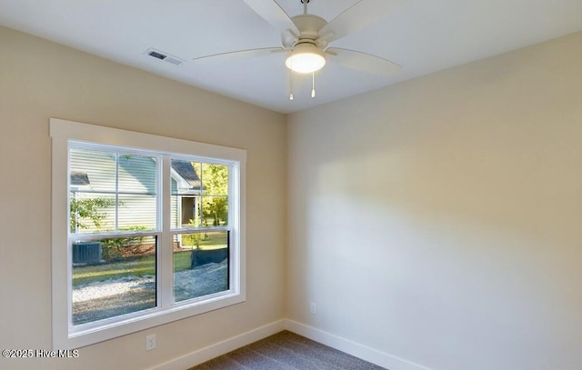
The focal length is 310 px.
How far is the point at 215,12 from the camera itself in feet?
6.10

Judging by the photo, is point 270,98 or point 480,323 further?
point 270,98

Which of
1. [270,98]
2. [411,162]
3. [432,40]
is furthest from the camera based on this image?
[270,98]

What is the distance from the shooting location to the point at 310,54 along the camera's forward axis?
1.55m

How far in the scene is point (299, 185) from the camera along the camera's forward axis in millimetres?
3809

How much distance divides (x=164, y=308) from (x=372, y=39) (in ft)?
9.26

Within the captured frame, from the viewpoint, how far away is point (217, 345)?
313 centimetres

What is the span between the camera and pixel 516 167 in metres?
2.30

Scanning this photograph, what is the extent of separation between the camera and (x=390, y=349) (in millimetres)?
2918

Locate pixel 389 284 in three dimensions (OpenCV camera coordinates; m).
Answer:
(0.93, 0.94, 2.95)

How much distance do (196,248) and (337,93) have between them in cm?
216

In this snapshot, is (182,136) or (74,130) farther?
(182,136)

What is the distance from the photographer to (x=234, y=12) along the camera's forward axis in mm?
1854

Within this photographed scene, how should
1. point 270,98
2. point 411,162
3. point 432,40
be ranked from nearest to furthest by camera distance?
1. point 432,40
2. point 411,162
3. point 270,98

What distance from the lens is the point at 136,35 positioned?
2.14 meters

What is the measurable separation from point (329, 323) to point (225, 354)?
114 centimetres

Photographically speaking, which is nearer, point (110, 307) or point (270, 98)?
point (110, 307)

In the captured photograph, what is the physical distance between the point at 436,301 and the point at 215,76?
9.02ft

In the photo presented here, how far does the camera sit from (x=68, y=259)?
2295 mm

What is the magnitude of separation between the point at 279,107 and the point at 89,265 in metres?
2.47

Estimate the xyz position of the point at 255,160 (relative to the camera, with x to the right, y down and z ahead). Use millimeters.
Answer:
(-416, -285, 3611)

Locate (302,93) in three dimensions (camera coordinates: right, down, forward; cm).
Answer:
(12, -95, 322)

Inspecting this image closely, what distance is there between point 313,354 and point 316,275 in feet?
2.62
